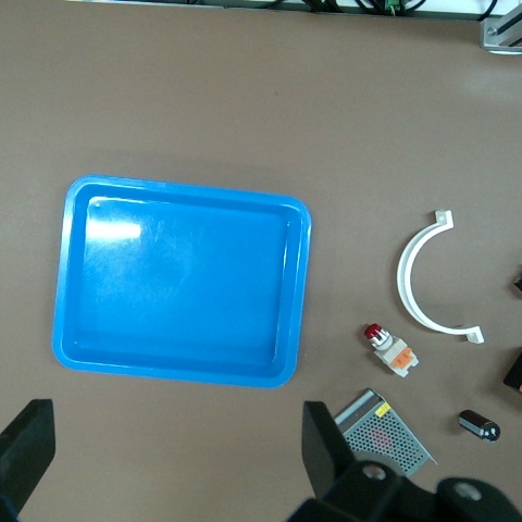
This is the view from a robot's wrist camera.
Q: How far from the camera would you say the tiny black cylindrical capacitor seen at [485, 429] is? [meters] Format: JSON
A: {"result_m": 0.578}
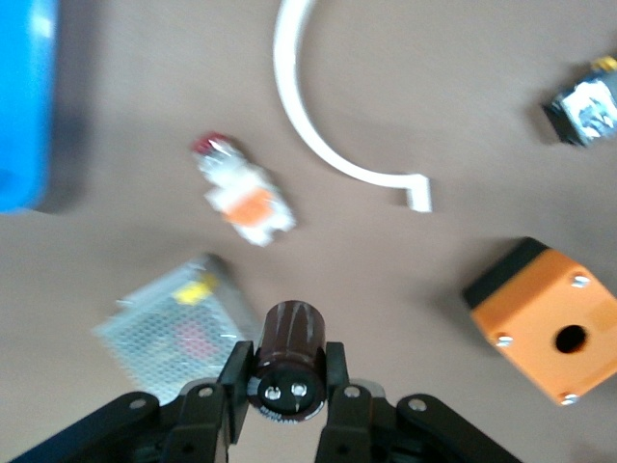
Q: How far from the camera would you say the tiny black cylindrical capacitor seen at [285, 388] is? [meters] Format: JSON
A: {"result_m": 0.134}
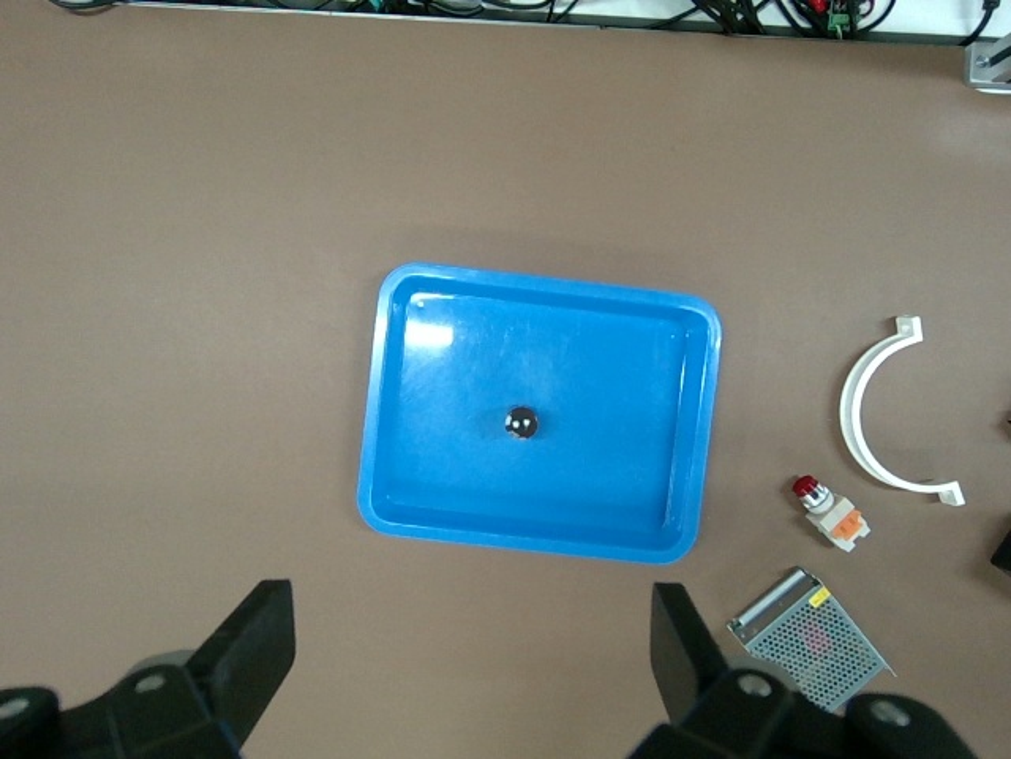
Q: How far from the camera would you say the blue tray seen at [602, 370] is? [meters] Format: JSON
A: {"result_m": 0.622}
